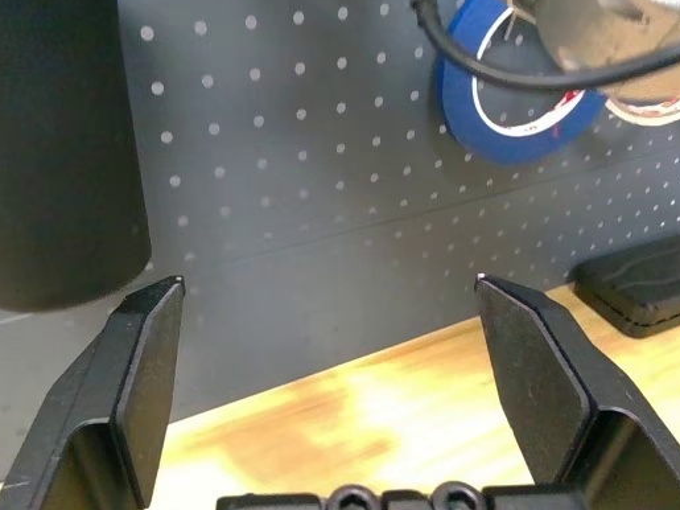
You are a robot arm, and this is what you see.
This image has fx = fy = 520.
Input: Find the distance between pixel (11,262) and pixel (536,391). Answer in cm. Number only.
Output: 15.0
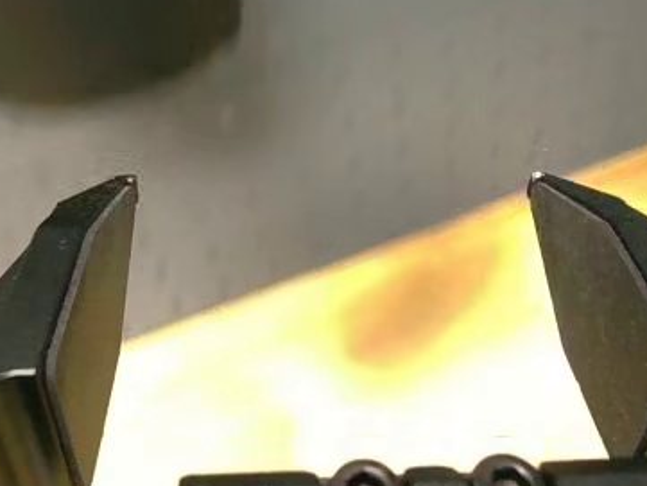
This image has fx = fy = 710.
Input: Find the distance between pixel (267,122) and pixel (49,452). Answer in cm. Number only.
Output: 20.3
